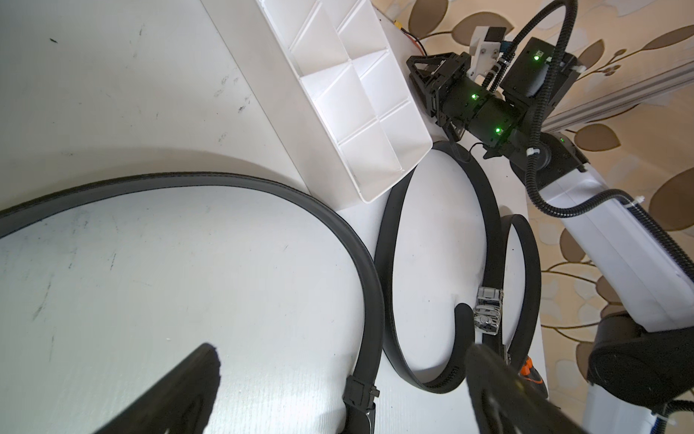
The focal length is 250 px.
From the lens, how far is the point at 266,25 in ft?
0.685

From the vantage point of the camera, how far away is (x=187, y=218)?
0.723ft

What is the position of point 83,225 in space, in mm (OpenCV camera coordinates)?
(-194, 6, 181)

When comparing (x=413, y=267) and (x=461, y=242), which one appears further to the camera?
(x=461, y=242)

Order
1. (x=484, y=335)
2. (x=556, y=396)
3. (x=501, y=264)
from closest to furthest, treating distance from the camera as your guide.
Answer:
(x=484, y=335) → (x=501, y=264) → (x=556, y=396)

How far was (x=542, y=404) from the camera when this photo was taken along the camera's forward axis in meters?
0.066

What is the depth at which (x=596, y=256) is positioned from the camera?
1.029ft

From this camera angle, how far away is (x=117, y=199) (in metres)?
0.194

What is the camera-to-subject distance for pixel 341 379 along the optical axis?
0.948ft

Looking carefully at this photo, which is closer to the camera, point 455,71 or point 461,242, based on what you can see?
point 455,71

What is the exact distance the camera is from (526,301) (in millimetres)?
578

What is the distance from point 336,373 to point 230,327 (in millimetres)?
132

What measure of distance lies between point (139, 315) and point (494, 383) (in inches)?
9.35

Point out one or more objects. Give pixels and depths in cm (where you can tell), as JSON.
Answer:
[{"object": "chrome buckle", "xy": [488, 310], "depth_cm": 45.9}, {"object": "storage roll", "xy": [382, 272]}]

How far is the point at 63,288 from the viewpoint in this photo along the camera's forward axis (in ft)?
0.560

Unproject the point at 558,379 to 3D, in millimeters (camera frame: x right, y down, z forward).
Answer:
(551, 396, 663)

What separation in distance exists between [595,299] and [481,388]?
2.647ft

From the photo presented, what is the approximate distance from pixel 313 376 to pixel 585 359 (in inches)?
29.21
